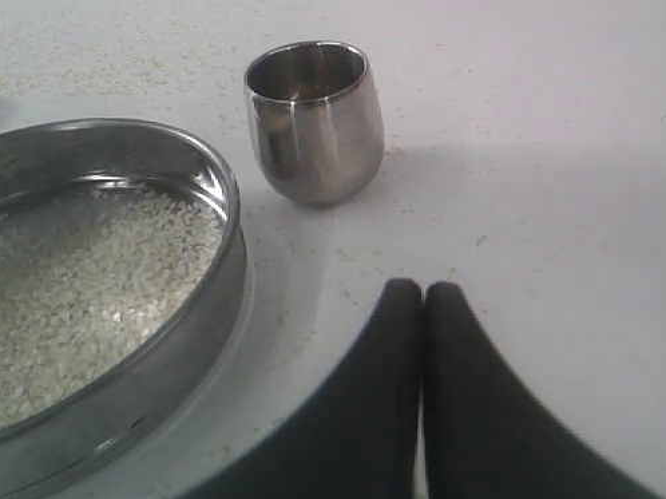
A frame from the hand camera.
### Camera-wise, the cup located at x=314, y=122 or the sieve located at x=211, y=303, which is closer?
sieve

### Confirm or deny: the cup located at x=314, y=122 is wider than 0.12 m.
no

### Say how far the cup located at x=314, y=122 is from the sieve located at x=211, y=303. Measure in meters. Digits only.
0.108

